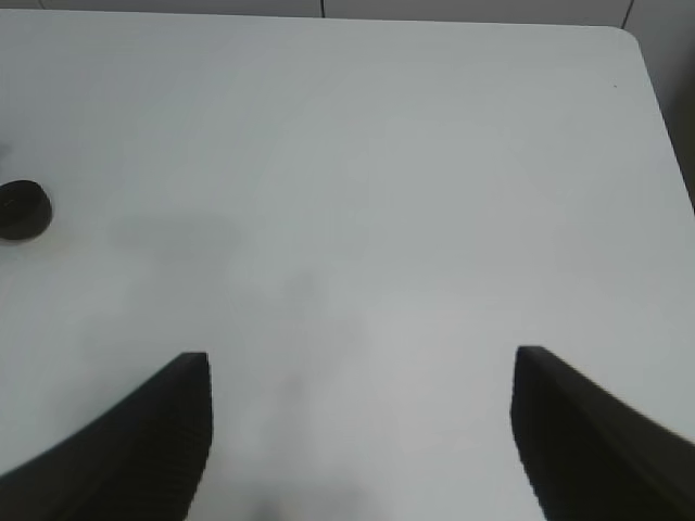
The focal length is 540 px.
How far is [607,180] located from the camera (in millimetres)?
474

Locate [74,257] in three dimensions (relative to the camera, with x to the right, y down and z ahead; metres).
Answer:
(-0.206, 0.012, 0.412)

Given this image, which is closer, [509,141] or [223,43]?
[509,141]

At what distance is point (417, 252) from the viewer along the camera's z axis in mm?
425

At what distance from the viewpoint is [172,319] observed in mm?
385

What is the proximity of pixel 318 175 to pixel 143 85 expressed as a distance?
20.3cm

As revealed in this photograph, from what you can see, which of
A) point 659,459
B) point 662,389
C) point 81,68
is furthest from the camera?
point 81,68

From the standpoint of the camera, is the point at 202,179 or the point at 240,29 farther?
the point at 240,29

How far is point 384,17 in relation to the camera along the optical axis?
623 mm

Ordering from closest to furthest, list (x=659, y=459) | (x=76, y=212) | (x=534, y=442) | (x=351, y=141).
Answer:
(x=659, y=459), (x=534, y=442), (x=76, y=212), (x=351, y=141)

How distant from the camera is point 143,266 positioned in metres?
0.410

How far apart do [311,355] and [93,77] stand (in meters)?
0.359

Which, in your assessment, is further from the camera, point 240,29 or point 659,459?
point 240,29

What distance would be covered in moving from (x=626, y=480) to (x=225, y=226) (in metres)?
0.385

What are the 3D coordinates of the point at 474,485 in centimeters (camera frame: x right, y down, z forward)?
(7.6, 14.6, 32.8)

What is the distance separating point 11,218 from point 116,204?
0.074 metres

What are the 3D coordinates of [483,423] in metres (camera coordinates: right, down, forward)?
(0.087, 0.117, 0.350)

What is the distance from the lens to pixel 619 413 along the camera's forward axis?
8.8 cm

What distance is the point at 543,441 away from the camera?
0.339ft

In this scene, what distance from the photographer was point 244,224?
1.428 feet

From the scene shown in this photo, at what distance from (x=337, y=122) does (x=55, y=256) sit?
26.0 centimetres

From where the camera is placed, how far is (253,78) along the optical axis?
53.7cm

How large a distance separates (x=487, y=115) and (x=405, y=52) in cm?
11.8
